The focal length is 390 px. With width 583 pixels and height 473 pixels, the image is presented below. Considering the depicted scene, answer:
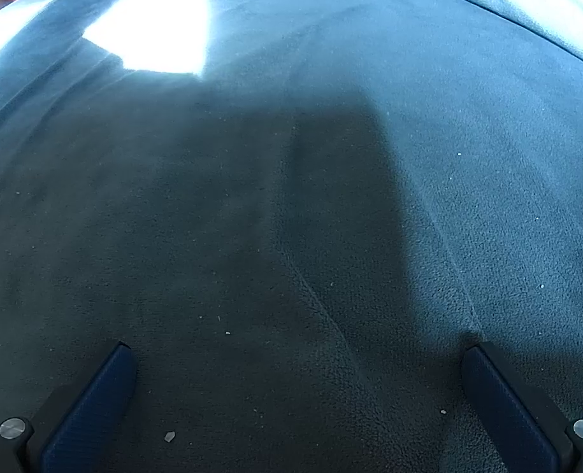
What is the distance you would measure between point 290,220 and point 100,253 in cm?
7.1

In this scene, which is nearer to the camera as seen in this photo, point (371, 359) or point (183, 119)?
point (371, 359)

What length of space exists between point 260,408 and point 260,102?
14.5 cm

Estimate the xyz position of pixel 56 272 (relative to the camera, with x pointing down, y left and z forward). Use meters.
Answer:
(0.014, 0.088, 0.128)

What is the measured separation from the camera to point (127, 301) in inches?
4.69

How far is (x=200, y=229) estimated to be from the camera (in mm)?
136

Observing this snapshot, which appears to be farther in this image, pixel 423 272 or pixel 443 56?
pixel 443 56

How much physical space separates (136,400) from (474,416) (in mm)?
93

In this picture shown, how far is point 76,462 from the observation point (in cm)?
6.6

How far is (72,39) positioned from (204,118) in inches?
9.28

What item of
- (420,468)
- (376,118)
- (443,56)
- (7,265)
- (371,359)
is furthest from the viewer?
(443,56)

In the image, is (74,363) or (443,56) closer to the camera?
(74,363)

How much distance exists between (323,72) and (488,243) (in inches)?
5.19

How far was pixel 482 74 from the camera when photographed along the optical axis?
20.1 cm

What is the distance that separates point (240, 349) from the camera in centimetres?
10.7

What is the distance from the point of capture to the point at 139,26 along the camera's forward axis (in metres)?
0.285

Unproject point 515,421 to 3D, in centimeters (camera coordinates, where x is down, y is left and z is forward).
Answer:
(4.2, -5.0, 7.1)

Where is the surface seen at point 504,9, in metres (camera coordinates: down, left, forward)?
(-0.197, -0.185, 0.262)

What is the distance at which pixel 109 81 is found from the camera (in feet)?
0.731

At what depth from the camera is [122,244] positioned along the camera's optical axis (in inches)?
5.28

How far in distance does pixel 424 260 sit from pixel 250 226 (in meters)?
0.060

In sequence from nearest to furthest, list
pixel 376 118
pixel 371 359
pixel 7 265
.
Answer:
pixel 371 359, pixel 7 265, pixel 376 118

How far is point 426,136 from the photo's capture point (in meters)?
0.163
